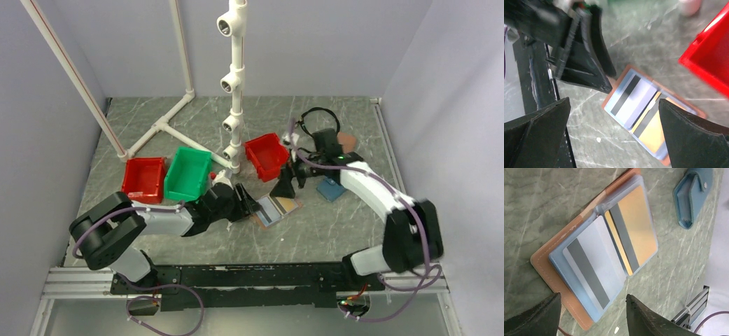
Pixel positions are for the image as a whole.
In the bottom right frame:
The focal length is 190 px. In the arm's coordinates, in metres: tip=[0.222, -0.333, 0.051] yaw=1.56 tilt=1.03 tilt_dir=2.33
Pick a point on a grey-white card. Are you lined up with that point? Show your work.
Grey-white card: at (595, 263)
Spot straight below the gripper: (570, 290)
Error right in the image: about 0.030 m
Error up in the image: about 0.020 m
Image right, in the arm's axes = (cos(yaw), sin(yaw)) = (cos(1.56), sin(1.56)) = (0.011, 1.000)
Image up, in the arm's axes = (-sin(yaw), cos(yaw)) = (-1.000, 0.011)
Move = error right * image right + error up * image up = 0.030 * (0.011, 1.000) + 0.020 * (-1.000, 0.011) = (-0.020, 0.030) m
Target = tip + move = (0.222, -0.333) + (-0.020, 0.030) = (0.202, -0.303) m
Length of the move = sqrt((-0.020)^2 + 0.030^2) = 0.036 m
Lined up (within 0.02 m)? 0.036 >= 0.02, so no
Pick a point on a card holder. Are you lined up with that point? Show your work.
Card holder: at (542, 263)
Spot straight below the gripper: (570, 290)
Error right in the image: about -0.018 m
Error up in the image: about 0.026 m
Image right, in the arm's axes = (cos(yaw), sin(yaw)) = (cos(1.56), sin(1.56)) = (0.011, 1.000)
Image up, in the arm's axes = (-sin(yaw), cos(yaw)) = (-1.000, 0.011)
Move = error right * image right + error up * image up = -0.018 * (0.011, 1.000) + 0.026 * (-1.000, 0.011) = (-0.026, -0.018) m
Target = tip + move = (0.222, -0.333) + (-0.026, -0.018) = (0.196, -0.351) m
Length of the move = sqrt((-0.026)^2 + (-0.018)^2) = 0.032 m
Lined up (within 0.02 m)? 0.032 >= 0.02, so no
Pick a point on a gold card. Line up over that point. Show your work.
Gold card: at (638, 229)
Spot straight below the gripper: (570, 290)
Error right in the image: about 0.089 m
Error up in the image: about 0.051 m
Image right, in the arm's axes = (cos(yaw), sin(yaw)) = (cos(1.56), sin(1.56)) = (0.011, 1.000)
Image up, in the arm's axes = (-sin(yaw), cos(yaw)) = (-1.000, 0.011)
Move = error right * image right + error up * image up = 0.089 * (0.011, 1.000) + 0.051 * (-1.000, 0.011) = (-0.050, 0.090) m
Target = tip + move = (0.222, -0.333) + (-0.050, 0.090) = (0.172, -0.243) m
Length of the move = sqrt((-0.050)^2 + 0.090^2) = 0.103 m
Lined up to begin with (within 0.02 m)? 0.103 >= 0.02, so no
